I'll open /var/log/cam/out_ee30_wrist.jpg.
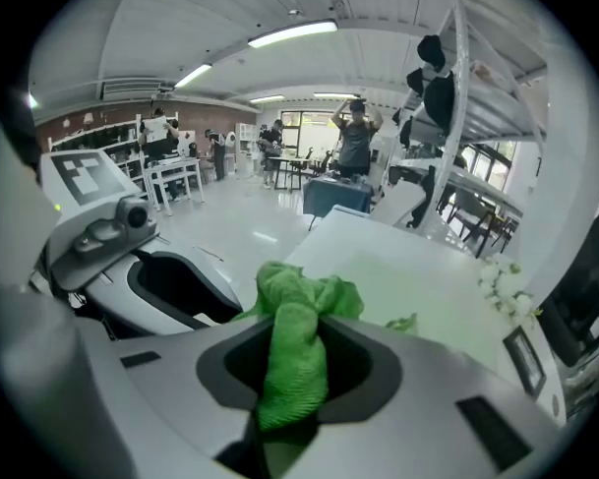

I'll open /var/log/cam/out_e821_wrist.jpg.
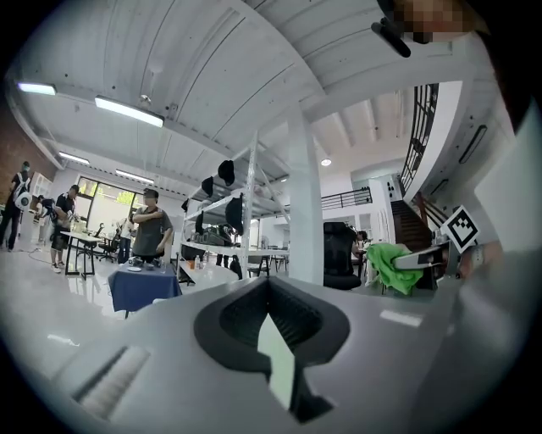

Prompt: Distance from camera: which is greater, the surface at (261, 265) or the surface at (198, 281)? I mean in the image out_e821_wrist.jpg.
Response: the surface at (261, 265)

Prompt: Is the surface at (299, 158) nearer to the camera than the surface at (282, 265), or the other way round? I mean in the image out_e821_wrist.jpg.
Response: the surface at (299, 158)

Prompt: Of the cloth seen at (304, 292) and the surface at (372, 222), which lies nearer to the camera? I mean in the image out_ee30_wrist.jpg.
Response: the cloth seen at (304, 292)

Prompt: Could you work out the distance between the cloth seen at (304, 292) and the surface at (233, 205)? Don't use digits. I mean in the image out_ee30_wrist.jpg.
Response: two hundred eighty-four centimetres

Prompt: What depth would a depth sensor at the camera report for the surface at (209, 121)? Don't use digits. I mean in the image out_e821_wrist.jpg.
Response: one hundred seventy-four centimetres

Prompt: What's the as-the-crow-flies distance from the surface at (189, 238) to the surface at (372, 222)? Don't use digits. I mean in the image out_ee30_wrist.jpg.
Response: two hundred five centimetres

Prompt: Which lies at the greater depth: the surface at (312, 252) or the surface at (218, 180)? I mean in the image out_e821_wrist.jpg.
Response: the surface at (218, 180)

